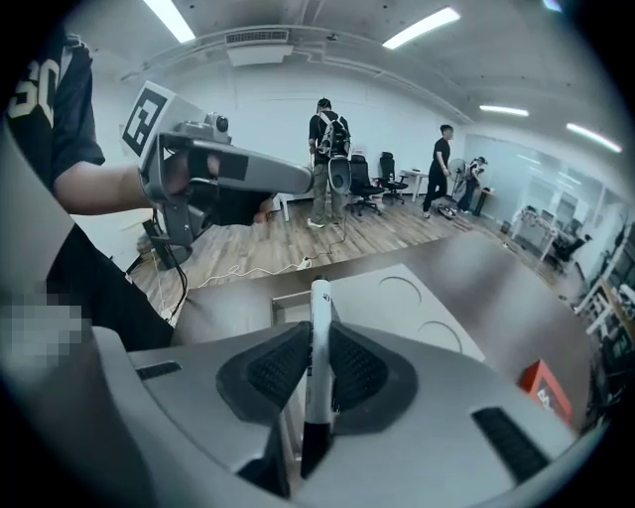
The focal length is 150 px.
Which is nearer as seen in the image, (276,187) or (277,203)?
(276,187)

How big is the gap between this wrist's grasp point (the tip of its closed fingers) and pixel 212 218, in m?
0.15

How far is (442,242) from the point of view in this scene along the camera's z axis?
46.4 cm

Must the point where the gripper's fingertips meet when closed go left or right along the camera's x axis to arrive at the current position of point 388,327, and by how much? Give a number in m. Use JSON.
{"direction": "right", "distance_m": 0.106}

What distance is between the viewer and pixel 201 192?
0.393 feet

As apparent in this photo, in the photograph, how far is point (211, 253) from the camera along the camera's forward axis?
181.0 centimetres

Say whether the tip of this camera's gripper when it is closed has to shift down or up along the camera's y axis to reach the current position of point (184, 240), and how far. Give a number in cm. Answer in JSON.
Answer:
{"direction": "up", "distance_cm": 6.6}

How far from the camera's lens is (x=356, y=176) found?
2.59m

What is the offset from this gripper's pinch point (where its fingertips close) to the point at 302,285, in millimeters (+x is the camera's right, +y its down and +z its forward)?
(-34, 21, 221)

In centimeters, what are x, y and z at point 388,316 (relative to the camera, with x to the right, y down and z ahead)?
(10.5, 9.9, 21.0)

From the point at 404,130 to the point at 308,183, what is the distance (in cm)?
430.4

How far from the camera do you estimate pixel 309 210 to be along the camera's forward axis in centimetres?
281.3

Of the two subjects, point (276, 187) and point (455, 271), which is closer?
point (276, 187)

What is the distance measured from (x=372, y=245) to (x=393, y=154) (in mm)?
2761

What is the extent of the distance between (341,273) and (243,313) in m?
0.23

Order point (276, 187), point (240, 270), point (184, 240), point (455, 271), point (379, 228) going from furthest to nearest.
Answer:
point (379, 228) → point (240, 270) → point (455, 271) → point (184, 240) → point (276, 187)

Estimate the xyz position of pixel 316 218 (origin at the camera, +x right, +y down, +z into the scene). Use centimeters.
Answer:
(-6.7, -51.1, 226.1)

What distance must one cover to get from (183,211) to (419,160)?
4.72 m

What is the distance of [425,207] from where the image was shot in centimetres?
251.7

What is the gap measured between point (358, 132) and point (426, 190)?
2.54 meters

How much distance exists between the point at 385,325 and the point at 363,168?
10.081 ft

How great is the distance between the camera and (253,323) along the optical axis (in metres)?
0.25

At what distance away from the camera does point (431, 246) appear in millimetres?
445

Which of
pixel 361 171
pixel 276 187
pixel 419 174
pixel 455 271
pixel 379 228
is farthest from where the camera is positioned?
pixel 419 174

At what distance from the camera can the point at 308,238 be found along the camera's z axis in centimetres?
200.6

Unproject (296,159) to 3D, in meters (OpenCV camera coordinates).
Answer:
(-0.487, -1.869, 2.714)

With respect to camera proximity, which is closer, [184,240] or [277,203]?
[184,240]
